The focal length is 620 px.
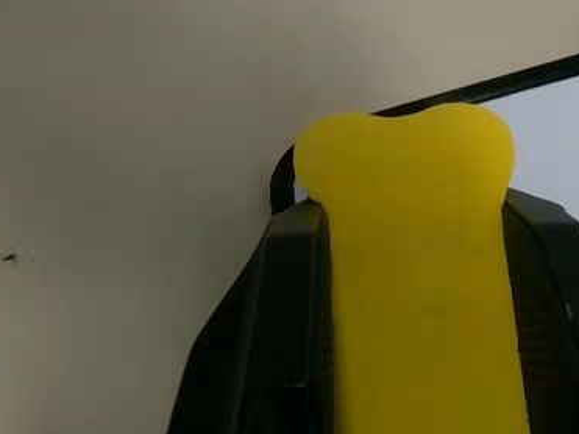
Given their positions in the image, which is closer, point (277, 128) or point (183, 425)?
point (183, 425)

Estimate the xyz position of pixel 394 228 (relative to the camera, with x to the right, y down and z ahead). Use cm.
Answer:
(1.5, 0.2, 9.0)

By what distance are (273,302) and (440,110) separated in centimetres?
4.6

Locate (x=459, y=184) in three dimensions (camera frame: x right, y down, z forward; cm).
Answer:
(2.6, -0.5, 9.2)

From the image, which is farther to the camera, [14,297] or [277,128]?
[277,128]

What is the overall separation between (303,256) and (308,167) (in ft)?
0.07

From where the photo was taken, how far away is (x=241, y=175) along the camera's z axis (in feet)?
0.44

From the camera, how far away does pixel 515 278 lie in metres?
0.08

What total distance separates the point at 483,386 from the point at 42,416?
0.07 meters

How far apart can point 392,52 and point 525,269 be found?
0.372ft

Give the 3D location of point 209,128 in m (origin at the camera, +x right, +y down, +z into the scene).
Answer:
(-0.017, -0.020, 0.137)

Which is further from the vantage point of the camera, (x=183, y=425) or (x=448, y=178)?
(x=448, y=178)

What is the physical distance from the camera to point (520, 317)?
0.08 meters

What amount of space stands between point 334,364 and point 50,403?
0.157 feet

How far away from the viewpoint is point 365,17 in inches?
7.13

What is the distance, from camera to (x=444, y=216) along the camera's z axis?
0.09 m

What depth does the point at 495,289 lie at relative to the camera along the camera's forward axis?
8.3 centimetres

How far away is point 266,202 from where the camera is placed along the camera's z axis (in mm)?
134

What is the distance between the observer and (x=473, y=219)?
0.09 metres

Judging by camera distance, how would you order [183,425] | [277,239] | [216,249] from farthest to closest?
[216,249] > [277,239] > [183,425]

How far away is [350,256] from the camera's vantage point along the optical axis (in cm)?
8.9

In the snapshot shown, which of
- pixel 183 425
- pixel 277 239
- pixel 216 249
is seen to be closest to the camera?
pixel 183 425
